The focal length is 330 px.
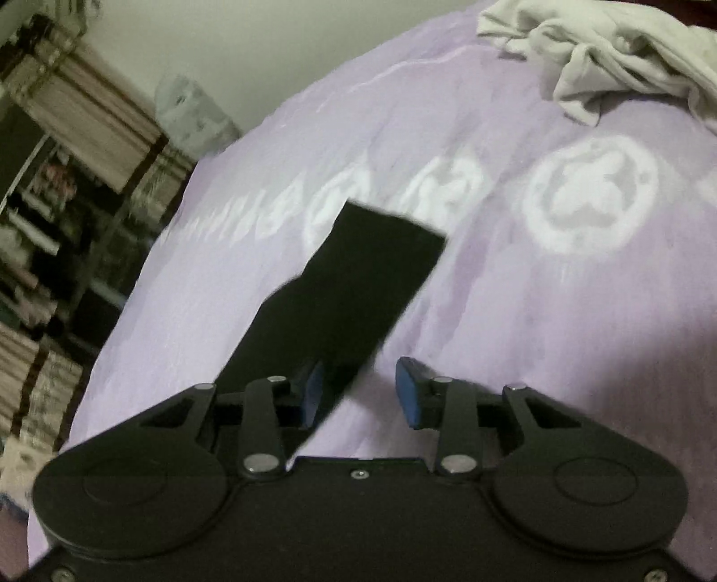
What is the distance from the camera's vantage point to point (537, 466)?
5.1 cm

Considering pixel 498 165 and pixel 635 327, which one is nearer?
pixel 635 327

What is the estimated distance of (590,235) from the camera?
10.5 centimetres

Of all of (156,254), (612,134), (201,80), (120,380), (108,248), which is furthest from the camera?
(108,248)

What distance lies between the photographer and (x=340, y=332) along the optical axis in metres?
0.172

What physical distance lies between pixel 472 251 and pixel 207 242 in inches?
18.20

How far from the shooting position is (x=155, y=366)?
0.409 metres

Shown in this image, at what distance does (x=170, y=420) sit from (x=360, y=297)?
0.118 meters

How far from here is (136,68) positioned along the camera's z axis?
1326mm

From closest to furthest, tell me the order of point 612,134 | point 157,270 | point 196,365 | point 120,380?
point 612,134 → point 196,365 → point 120,380 → point 157,270

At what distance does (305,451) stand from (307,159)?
29.3 centimetres

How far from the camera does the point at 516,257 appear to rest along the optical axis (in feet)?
0.414

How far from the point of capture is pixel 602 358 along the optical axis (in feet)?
0.276

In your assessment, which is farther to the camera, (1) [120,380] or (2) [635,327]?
(1) [120,380]

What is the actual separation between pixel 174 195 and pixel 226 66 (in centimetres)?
83.3

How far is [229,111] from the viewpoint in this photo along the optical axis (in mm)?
1558

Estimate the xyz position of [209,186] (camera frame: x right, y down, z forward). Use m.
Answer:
(-0.427, -0.284, 0.835)

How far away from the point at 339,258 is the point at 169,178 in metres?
1.968

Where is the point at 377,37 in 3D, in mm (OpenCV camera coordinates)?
(60, -966, 1019)

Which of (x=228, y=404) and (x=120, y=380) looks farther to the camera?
(x=120, y=380)

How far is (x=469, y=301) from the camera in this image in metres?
0.132

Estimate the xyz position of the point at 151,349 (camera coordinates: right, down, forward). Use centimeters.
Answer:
(-35.3, 10.3, 47.4)

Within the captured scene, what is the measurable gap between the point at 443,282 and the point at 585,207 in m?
0.072
